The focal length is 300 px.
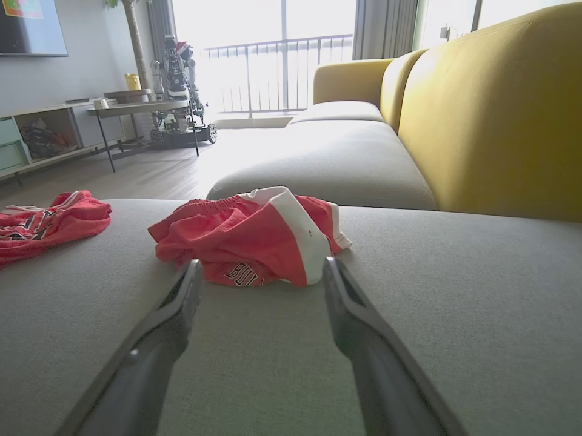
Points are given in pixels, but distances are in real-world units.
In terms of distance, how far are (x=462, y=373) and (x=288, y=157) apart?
73.8 centimetres

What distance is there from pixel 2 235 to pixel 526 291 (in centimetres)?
65.1

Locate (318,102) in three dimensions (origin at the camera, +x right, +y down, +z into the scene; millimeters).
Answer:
(242, -1018, 2694)

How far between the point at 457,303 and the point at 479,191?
0.383 meters

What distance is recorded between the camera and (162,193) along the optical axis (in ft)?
5.528

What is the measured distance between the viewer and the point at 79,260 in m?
0.365

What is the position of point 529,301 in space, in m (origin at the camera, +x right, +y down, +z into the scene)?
(0.220, 0.077, 0.296)

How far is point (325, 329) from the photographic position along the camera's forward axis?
26.2cm

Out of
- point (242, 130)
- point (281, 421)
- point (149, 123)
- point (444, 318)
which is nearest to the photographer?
point (281, 421)

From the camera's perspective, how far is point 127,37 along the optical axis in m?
2.961

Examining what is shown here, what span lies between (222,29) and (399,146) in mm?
3317

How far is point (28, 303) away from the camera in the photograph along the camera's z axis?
298 millimetres

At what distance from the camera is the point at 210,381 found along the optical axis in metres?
0.224

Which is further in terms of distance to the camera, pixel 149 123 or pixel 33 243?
pixel 149 123

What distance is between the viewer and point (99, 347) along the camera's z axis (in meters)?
0.248

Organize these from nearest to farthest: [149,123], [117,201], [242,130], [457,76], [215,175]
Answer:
[117,201] → [457,76] → [215,175] → [149,123] → [242,130]

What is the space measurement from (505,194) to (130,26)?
3.489 metres

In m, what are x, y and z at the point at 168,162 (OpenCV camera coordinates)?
(-0.978, -0.446, 2.329)

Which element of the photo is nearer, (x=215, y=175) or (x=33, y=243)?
(x=33, y=243)

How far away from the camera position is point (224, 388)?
0.719 feet

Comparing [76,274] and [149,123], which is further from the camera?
[149,123]

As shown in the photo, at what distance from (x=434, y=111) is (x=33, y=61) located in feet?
9.252

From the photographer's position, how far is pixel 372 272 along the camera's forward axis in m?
0.331
